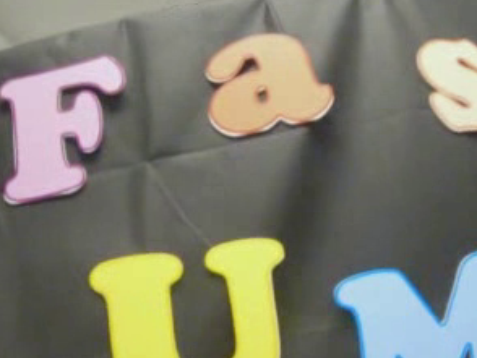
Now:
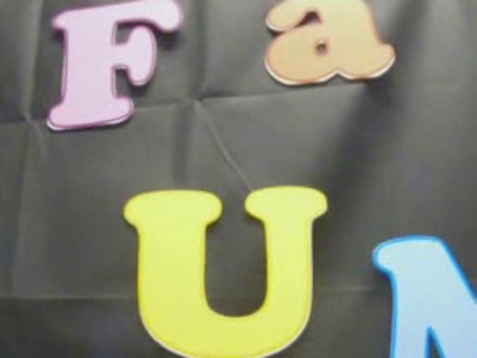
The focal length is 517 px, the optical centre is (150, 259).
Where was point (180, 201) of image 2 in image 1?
[143, 265]
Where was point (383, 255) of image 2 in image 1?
[344, 292]
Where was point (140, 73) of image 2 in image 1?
[89, 139]
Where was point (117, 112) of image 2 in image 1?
[71, 181]
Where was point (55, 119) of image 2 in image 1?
[12, 192]
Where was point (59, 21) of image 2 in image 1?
[4, 92]
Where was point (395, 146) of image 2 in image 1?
[343, 185]
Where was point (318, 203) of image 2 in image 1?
[275, 252]
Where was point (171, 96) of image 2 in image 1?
[122, 159]
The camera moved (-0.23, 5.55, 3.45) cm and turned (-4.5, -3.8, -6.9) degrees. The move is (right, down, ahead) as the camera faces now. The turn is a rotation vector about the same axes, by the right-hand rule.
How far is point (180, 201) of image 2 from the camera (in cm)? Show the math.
In image 1: (143, 265)
Lens distortion: too large to triangulate
Depth ≈ 96.4 cm
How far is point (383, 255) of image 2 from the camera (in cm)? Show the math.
In image 1: (344, 292)
Lens distortion: too large to triangulate
Depth ≈ 84.1 cm
